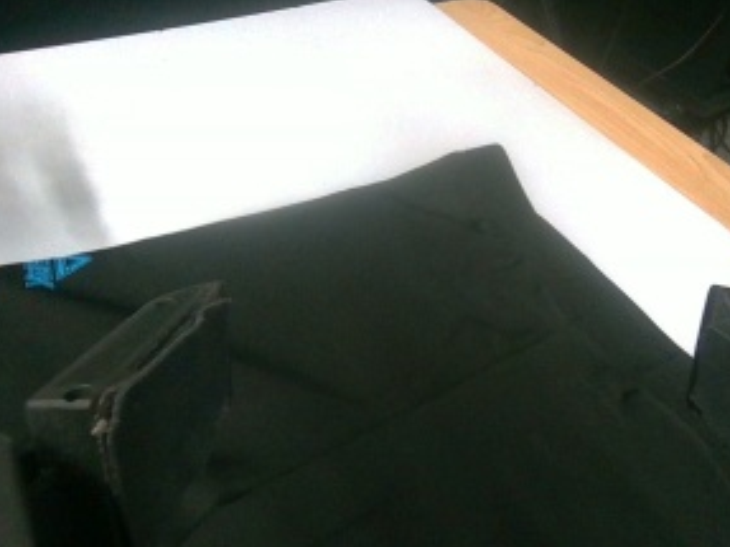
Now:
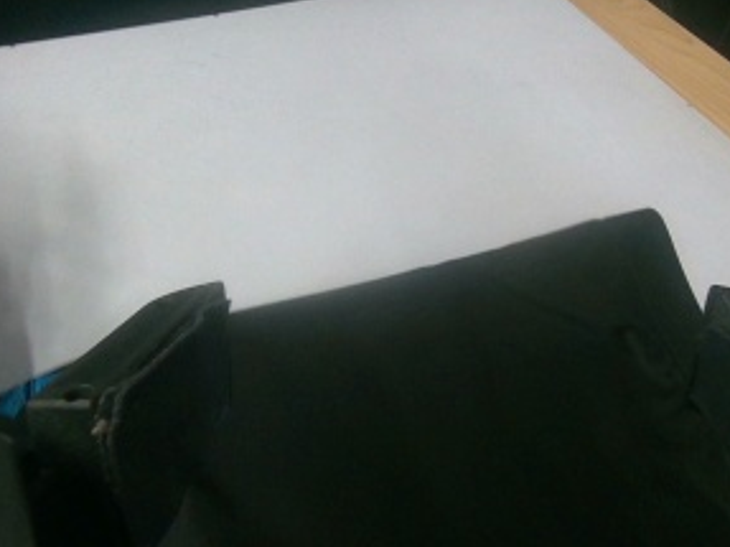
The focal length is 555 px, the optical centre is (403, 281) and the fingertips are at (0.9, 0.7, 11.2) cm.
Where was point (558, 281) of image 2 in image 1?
[432, 194]
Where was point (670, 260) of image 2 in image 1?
[510, 176]
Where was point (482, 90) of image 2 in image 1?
[375, 77]
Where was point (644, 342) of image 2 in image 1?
[494, 227]
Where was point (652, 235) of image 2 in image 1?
[498, 161]
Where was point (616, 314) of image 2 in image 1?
[474, 212]
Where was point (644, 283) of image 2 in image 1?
[493, 191]
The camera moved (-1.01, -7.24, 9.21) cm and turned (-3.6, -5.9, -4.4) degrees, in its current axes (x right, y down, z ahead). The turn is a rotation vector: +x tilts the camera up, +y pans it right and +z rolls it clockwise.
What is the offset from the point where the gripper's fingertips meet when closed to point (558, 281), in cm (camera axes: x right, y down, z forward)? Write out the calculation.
Same point in image 1: (432, 194)
Lens distortion: small
With the camera's turn undone = (432, 194) rotated by (3.6, 5.9, 4.4) degrees = (499, 161)
Parallax in y = 161 - 281 = -120 px
Pixels from centre = 161 - 281 = -120 px
Depth = (focal length * move down - pixels from centre * move ahead) / parallax = (555 * (-7.24) - (-120) * 9.21) / (-120) = (-4018.2 - (-1105.2)) / (-120) = -2913 / (-120) = 24.3 cm
Right of the camera = (x - centre x) * depth / focal length = (558 - 403) * 24.3 / 555 = 6.8 cm
Down from the camera = (y - centre y) * depth / focal length = (281 - 281) * 24.3 / 555 = 0.0 cm
Offset = (right, down, depth) - fingertips = (6.8, 0.0, 24.3) - (0.9, 0.7, 11.2) = (5.9, -0.7, 13.1) cm
Between the fingers? no
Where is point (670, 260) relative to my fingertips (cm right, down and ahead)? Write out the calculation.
Same point in image 1: (510, 176)
Lens distortion: small
With the camera's turn undone = (510, 176) rotated by (3.6, 5.9, 4.4) degrees = (582, 147)
Parallax in y = 147 - 260 = -113 px
Pixels from centre = 147 - 281 = -134 px
Depth = (focal length * move down - pixels from centre * move ahead) / parallax = (555 * (-7.24) - (-134) * 9.21) / (-113) = (-4018.2 - (-1234.14)) / (-113) = -2784.06 / (-113) = 24.6 cm
Right of the camera = (x - centre x) * depth / focal length = (670 - 403) * 24.6 / 555 = 11.8 cm
Down from the camera = (y - centre y) * depth / focal length = (260 - 281) * 24.6 / 555 = -0.9 cm
Offset = (right, down, depth) - fingertips = (11.8, -0.9, 24.6) - (0.9, 0.7, 11.2) = (10.9, -1.6, 13.4) cm
Between the fingers? no
